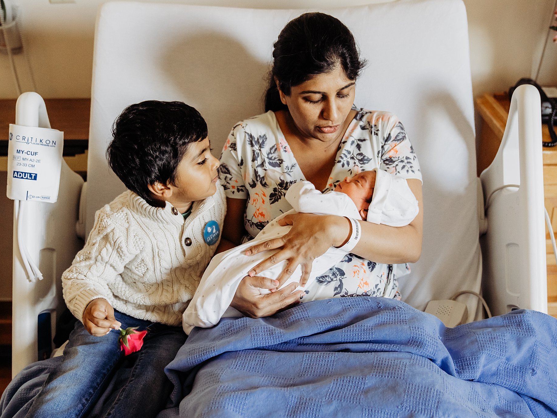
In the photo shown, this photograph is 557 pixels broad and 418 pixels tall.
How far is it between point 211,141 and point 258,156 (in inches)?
11.1

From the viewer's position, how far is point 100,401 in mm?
1112

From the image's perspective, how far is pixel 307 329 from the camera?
3.58ft

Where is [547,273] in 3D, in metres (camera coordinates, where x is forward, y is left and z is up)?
(1.62, -0.87, -0.21)

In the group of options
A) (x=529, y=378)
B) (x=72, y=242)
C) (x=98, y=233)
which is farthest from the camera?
(x=72, y=242)

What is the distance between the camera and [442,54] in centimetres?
154

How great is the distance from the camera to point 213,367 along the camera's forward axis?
1.05 metres

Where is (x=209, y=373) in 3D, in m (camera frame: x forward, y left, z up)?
(1.03, 0.14, -0.34)

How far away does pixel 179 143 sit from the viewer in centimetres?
117

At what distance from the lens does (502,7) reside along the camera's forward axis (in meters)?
1.76

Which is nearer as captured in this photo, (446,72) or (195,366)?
(195,366)

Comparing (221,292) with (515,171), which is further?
(515,171)

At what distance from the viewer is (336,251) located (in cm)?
123

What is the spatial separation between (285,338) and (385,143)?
62 cm

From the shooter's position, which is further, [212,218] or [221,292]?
[212,218]

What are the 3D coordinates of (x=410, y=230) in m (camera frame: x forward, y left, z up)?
(1.30, -0.34, -0.06)

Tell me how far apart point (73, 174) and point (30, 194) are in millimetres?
289

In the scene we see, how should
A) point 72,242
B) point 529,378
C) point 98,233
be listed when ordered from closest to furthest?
point 529,378, point 98,233, point 72,242

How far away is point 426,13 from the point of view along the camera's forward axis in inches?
60.8

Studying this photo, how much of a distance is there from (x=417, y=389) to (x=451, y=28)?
112cm

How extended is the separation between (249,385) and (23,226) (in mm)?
742

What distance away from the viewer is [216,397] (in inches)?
36.7

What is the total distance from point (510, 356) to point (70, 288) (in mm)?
1014
